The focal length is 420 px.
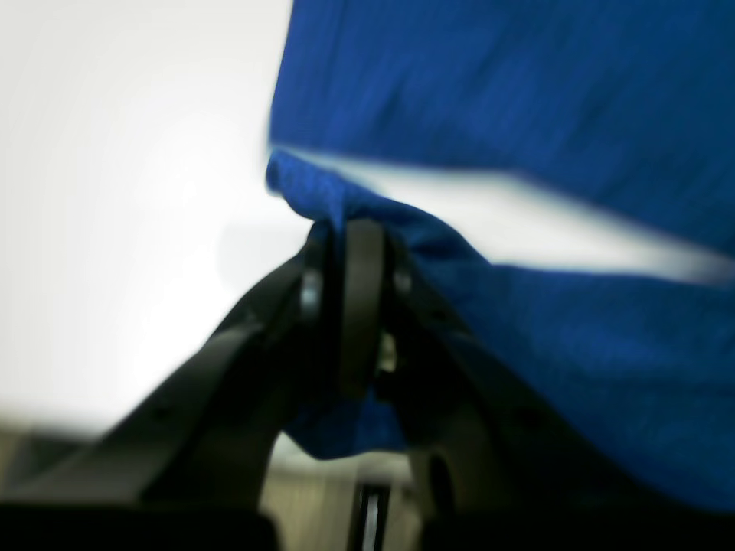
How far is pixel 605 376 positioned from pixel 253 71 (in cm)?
17.7

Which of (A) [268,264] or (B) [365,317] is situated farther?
(A) [268,264]

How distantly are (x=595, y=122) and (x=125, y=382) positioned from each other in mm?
202

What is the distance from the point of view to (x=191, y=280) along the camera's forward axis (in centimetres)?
15.7

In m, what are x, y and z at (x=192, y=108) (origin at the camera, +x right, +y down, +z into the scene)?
(-0.068, -0.065, 0.160)

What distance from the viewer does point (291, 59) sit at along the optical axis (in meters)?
0.16

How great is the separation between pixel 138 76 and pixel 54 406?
0.13 metres

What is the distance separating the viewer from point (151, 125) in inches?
6.21

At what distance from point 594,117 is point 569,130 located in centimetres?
1.1

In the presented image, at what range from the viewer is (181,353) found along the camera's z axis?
154 millimetres

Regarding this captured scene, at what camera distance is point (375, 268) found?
0.328 ft

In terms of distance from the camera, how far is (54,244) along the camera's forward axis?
0.15m

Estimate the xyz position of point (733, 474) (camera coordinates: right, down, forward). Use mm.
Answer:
(133, 72, 152)

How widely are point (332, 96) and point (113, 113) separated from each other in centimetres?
8.4

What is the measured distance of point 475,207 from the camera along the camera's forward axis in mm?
162

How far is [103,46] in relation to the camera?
0.16m

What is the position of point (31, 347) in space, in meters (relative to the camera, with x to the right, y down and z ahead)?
(-0.123, 0.026, 0.147)

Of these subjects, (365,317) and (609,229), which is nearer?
(365,317)

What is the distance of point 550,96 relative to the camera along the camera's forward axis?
0.526 feet

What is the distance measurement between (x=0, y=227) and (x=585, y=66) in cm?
22.7

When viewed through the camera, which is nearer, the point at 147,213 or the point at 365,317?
the point at 365,317
